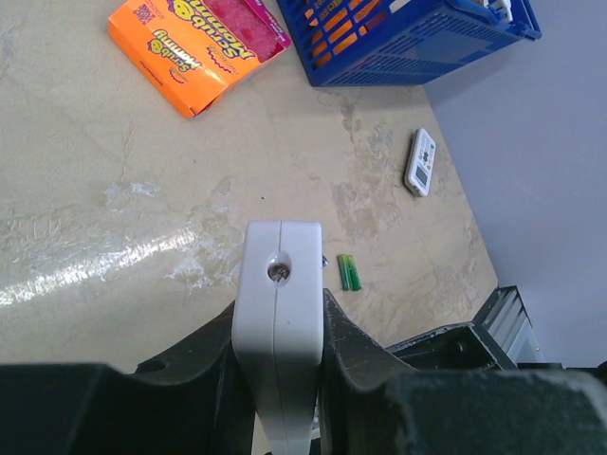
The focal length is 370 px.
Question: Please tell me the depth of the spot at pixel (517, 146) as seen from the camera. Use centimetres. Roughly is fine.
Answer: Maybe 70 cm.

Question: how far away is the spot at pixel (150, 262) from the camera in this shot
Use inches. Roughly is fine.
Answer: Maybe 12 in.

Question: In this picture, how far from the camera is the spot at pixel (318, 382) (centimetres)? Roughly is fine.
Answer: The depth is 10 cm.

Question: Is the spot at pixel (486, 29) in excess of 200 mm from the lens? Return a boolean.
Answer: True

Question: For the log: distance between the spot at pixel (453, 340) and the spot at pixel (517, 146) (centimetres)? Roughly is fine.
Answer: Straight line: 66 cm.

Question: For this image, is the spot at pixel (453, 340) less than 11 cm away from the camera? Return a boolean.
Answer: False

